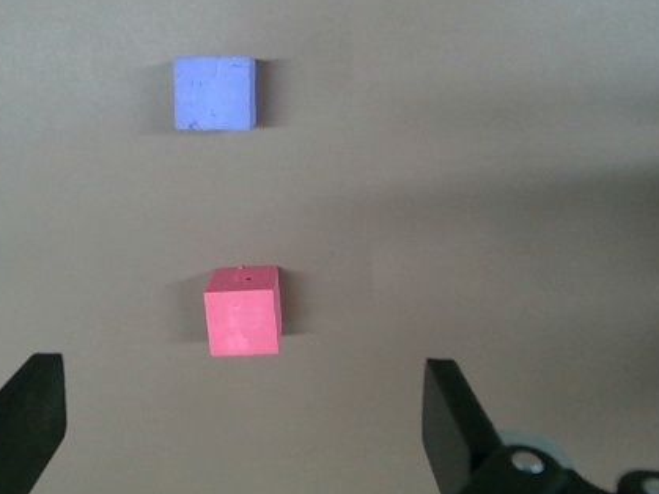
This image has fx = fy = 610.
The camera depth at the block @ (241, 296) is 51.8 cm.
With respect to the fingers, the block @ (241, 296) is located on the left.
